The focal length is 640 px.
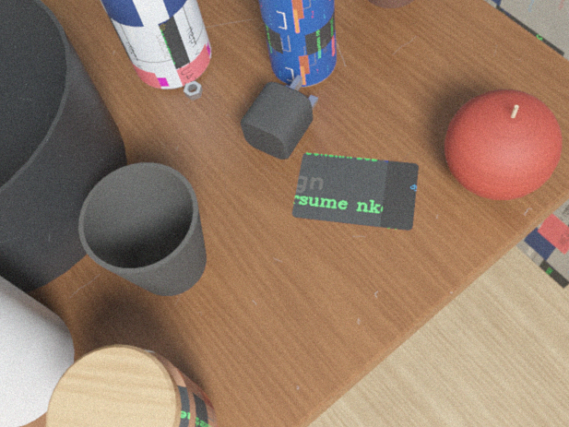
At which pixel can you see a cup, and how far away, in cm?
(146,228), 45.2 cm

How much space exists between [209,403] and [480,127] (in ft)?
0.791

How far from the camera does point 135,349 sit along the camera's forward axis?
0.327 metres

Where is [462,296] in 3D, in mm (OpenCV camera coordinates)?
(354, 165, 1276)

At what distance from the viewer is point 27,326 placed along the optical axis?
1.219 feet

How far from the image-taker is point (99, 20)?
56.3 cm

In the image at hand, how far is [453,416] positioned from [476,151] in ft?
2.953

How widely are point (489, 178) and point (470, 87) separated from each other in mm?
115

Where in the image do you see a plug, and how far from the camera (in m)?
[278,118], 0.454 m

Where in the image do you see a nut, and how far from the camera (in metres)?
(193,87), 0.517 metres

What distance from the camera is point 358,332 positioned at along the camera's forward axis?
420 millimetres

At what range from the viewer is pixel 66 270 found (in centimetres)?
46.0

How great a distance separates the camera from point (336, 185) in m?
0.468

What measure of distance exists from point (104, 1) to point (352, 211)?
0.227 metres

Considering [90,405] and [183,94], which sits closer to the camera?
[90,405]

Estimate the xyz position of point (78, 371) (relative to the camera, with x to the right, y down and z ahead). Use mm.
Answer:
(-105, 81, 325)

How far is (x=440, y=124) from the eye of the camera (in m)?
0.482

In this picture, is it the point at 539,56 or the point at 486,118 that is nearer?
the point at 486,118

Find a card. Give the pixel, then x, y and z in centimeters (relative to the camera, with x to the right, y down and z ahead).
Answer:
[356,191], at (5.2, -1.6, 46.4)

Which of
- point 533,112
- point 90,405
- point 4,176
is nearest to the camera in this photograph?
point 90,405

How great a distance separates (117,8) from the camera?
0.439 m
